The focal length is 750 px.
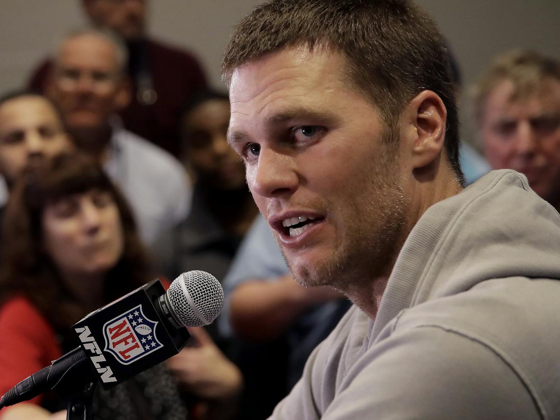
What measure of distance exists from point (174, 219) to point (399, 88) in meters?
2.61

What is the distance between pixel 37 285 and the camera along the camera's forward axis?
2631 mm

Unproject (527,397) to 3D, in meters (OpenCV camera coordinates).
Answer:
(0.33, 0.25, 1.00)

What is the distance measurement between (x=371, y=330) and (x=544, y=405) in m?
0.35

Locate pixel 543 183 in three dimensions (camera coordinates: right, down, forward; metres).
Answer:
(1.02, -0.10, 2.89)

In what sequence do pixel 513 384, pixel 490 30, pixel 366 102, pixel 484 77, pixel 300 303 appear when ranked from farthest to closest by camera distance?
pixel 490 30, pixel 484 77, pixel 300 303, pixel 366 102, pixel 513 384

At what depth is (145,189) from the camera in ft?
12.8

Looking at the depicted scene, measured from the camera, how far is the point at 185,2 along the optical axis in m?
5.40

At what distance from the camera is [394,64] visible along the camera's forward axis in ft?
4.56

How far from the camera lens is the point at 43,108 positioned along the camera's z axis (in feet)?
11.4

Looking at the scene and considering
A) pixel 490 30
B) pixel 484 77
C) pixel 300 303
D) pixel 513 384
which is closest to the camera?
pixel 513 384

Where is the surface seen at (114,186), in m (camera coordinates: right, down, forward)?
(-0.64, -0.09, 2.91)

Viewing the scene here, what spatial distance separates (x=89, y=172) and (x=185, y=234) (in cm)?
65

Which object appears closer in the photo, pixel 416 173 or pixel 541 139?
pixel 416 173

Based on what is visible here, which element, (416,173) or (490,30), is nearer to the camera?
(416,173)

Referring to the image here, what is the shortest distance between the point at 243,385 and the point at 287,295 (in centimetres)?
36

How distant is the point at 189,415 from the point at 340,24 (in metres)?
1.56

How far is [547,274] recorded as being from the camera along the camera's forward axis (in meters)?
1.14

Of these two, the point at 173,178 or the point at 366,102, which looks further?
the point at 173,178

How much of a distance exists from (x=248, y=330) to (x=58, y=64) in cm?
189

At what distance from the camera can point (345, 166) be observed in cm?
134

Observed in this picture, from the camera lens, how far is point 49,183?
279 cm

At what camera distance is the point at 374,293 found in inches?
56.0
